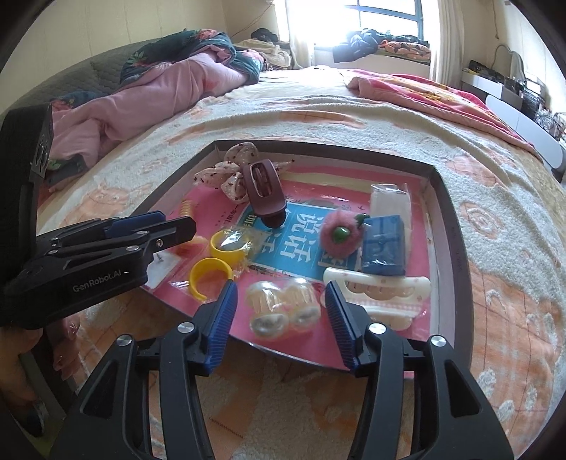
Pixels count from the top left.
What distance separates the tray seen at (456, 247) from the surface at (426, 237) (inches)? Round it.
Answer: Around 2 in
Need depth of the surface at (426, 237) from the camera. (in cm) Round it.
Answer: Around 18 cm
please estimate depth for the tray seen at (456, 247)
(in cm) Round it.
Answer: Around 13 cm
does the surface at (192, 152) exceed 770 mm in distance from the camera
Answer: No
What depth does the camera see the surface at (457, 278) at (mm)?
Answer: Around 119 mm
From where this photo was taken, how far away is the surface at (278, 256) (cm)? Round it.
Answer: Around 18 cm
